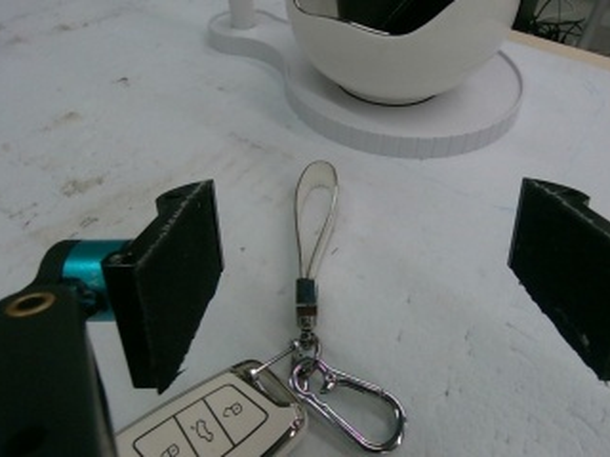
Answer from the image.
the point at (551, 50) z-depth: 13.8 in
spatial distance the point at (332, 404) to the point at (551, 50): 14.4 in
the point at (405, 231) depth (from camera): 8.1 in
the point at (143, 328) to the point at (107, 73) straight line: 11.9 in
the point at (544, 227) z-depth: 3.7 in
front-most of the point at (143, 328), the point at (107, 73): the point at (143, 328)
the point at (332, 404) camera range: 5.9 in
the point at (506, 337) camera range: 6.5 in
